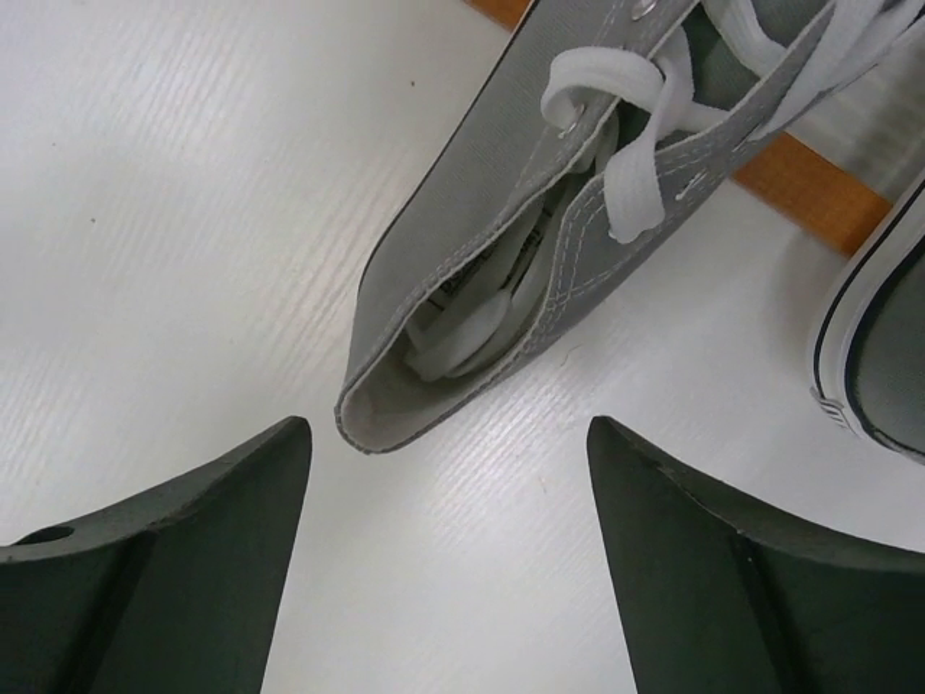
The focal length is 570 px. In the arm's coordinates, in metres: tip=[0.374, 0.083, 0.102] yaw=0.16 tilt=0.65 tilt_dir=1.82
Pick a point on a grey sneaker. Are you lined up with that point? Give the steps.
Grey sneaker: at (515, 271)
Going straight down, the gripper lands at: (455, 397)
Error right in the picture ~ 0.018 m
Error up in the picture ~ 0.040 m
Picture right, in the arm's axes = (cos(yaw), sin(yaw)) = (cos(0.16), sin(0.16)) = (0.987, 0.159)
Picture up, in the arm's axes = (-sin(yaw), cos(yaw)) = (-0.159, 0.987)
Move = error right * picture right + error up * picture up = 0.018 * (0.987, 0.159) + 0.040 * (-0.159, 0.987) = (0.011, 0.042) m
New position = tip + move = (0.374, 0.083) + (0.011, 0.042) = (0.385, 0.125) m
Length of the move = sqrt(0.011**2 + 0.042**2) = 0.043 m
Lined up (within 0.02 m)? 0.043 >= 0.02, so no
